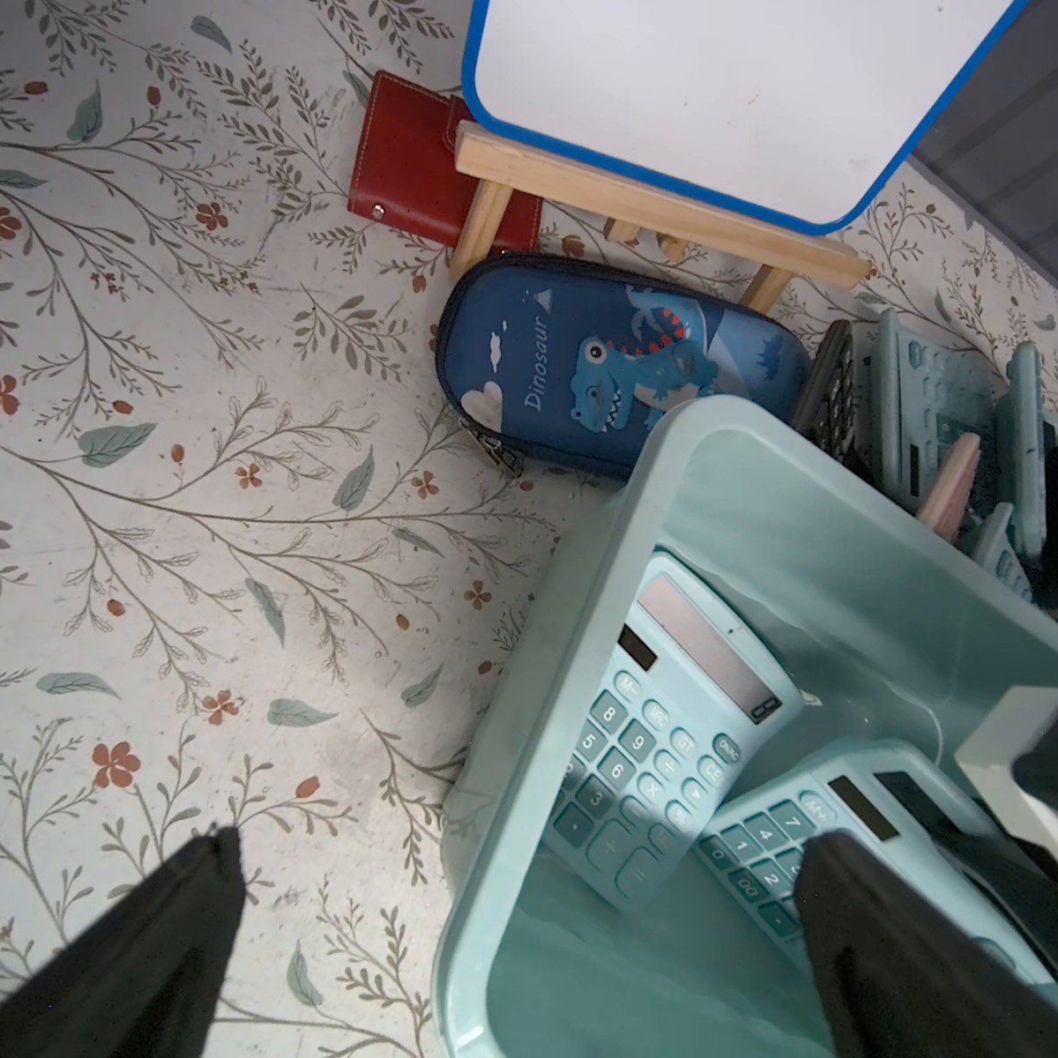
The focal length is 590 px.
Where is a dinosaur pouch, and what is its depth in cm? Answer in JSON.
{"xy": [574, 346], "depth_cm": 31.8}
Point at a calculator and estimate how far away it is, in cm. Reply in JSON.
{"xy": [697, 696], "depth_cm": 31.4}
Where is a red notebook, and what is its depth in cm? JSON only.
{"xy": [409, 178], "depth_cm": 32.1}
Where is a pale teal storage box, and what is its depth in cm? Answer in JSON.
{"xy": [879, 614], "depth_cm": 27.1}
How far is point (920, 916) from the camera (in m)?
0.073
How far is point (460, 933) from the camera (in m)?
0.150
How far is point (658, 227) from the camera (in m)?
0.287
